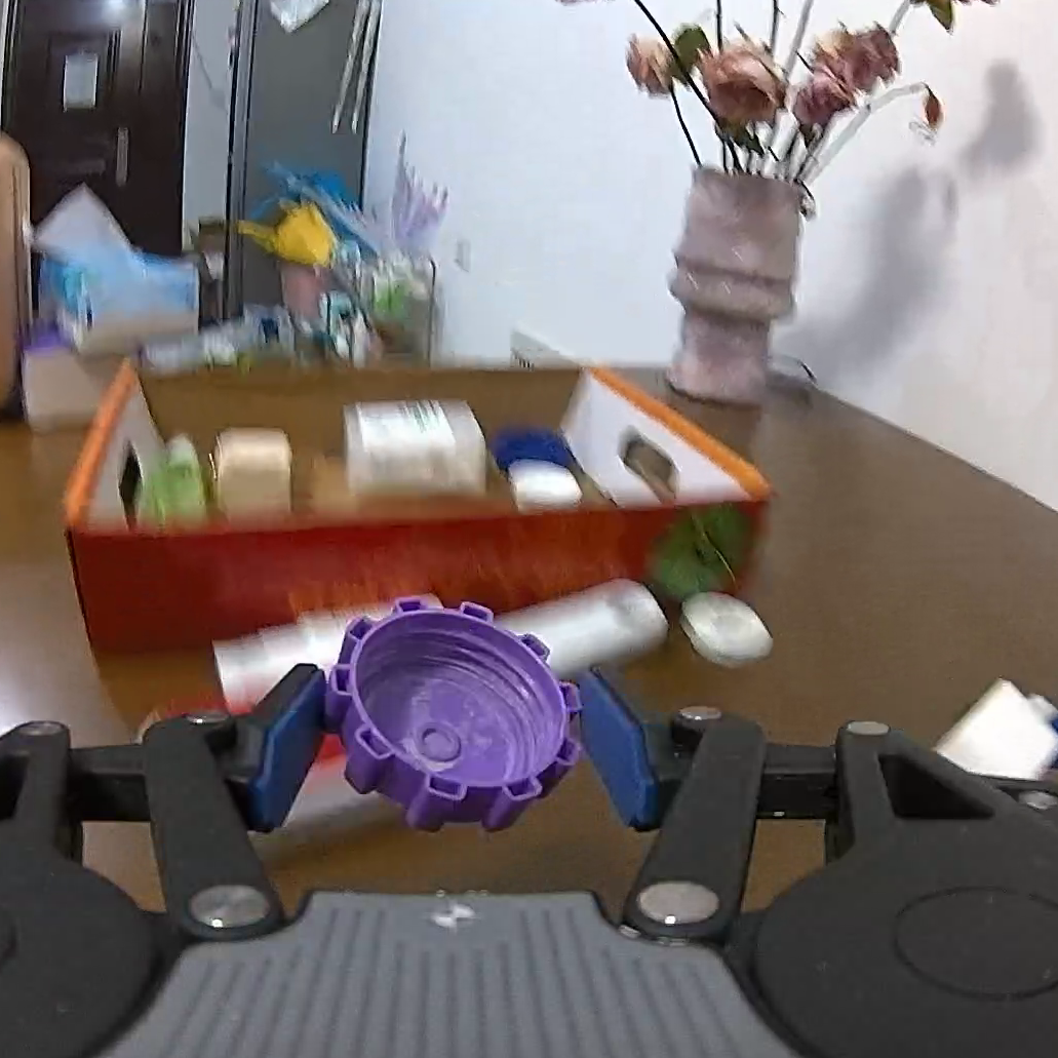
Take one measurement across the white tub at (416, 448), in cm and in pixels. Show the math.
True size ≈ 8.5 cm
Edge pixels: (344, 450), (485, 447)
Apparent size = √((485 - 344)² + (450 - 447)²) = 141 px
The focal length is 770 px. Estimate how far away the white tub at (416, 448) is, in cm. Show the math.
Depth = focal length · true size / apparent size = 770 · 8.5 / 141 = 46.4 cm
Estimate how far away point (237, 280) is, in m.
3.051
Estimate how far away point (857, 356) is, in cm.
81.5
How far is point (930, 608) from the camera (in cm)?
39.7
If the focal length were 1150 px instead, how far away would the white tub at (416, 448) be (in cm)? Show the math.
Depth = focal length · true size / apparent size = 1150 · 8.5 / 141 = 69.3 cm
